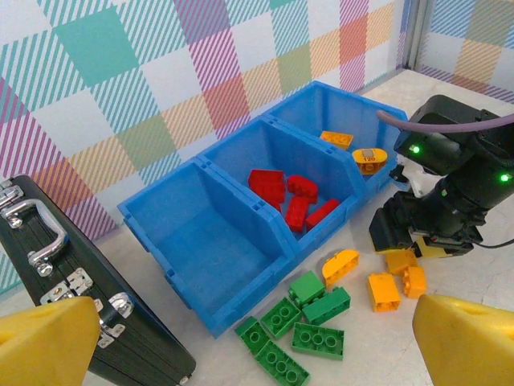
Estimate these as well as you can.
### Quick question: the square green block at [307, 287] or the black case at [140, 353], which is closer to the gripper's fingertips?
black case

### Is the green brick at [324, 342] farther left than the robot hand? Yes or no?
no

### Looking at this image, if the gripper moves 10 centimetres forward, will the fingertips stop short of the green brick at [324, 342]? Yes or no?
yes

